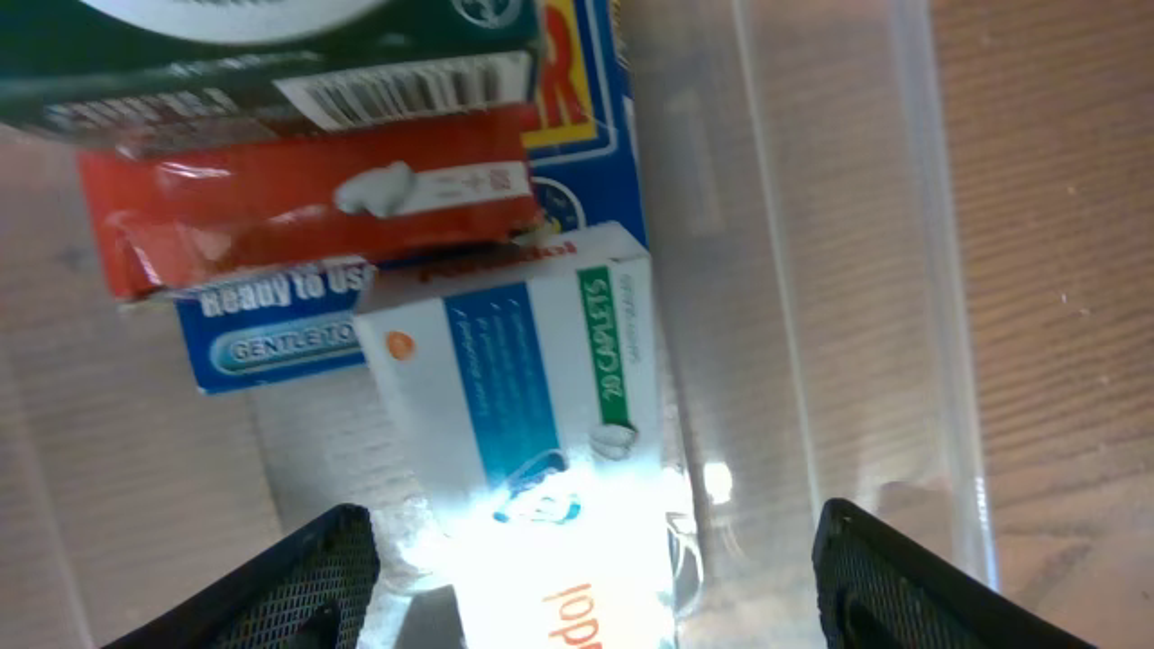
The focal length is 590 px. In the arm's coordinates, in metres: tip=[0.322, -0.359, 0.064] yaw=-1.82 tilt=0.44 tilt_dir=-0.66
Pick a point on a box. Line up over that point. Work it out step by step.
Box: pixel (511, 350)
Where the gripper would land: (563, 500)
Error right in the image ≈ -0.011 m
Error up in the image ≈ 0.029 m
Image right, in the arm's axes = (cos(yaw), sin(yaw)) = (cos(-1.82), sin(-1.82)) = (-0.247, -0.969)
Image up, in the arm's axes = (-sin(yaw), cos(yaw)) = (0.969, -0.247)
Move = error right × image right + error up × image up = -0.011 × (-0.247, -0.969) + 0.029 × (0.969, -0.247) = (0.031, 0.003) m
Goal = tip + move = (0.322, -0.359) + (0.031, 0.003) = (0.353, -0.356) m
Distance to move = √(0.031² + 0.003²) = 0.031 m
Lined up to begin with (within 0.02 m)? 0.031 ≥ 0.02, so no
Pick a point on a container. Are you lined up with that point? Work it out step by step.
Container: pixel (163, 478)
Where the gripper would land: (563, 500)
Error right in the image ≈ -0.096 m
Error up in the image ≈ -0.009 m (measured in the arm's xy plane; from this camera angle, the point appears above the landing spot)
Image right, in the arm's axes = (cos(yaw), sin(yaw)) = (cos(-1.82), sin(-1.82)) = (-0.247, -0.969)
Image up, in the arm's axes = (-sin(yaw), cos(yaw)) = (0.969, -0.247)
Move = error right × image right + error up × image up = -0.096 × (-0.247, -0.969) + (-0.009) × (0.969, -0.247) = (0.015, 0.095) m
Goal = tip + move = (0.322, -0.359) + (0.015, 0.095) = (0.337, -0.264) m
Distance to move = √(0.015² + 0.095²) = 0.096 m
Lined up (within 0.02 m)? 0.096 ≥ 0.02, so no
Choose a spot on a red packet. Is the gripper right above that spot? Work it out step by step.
Red packet: pixel (383, 195)
Where the gripper would land: (563, 500)
Error right in the image ≈ -0.031 m
Error up in the image ≈ 0.055 m
Image right, in the arm's axes = (cos(yaw), sin(yaw)) = (cos(-1.82), sin(-1.82)) = (-0.247, -0.969)
Image up, in the arm's axes = (-sin(yaw), cos(yaw)) = (0.969, -0.247)
Move = error right × image right + error up × image up = -0.031 × (-0.247, -0.969) + 0.055 × (0.969, -0.247) = (0.061, 0.016) m
Goal = tip + move = (0.322, -0.359) + (0.061, 0.016) = (0.383, -0.343) m
Distance to move = √(0.061² + 0.016²) = 0.063 m
Lined up (within 0.02 m)? 0.063 ≥ 0.02, so no
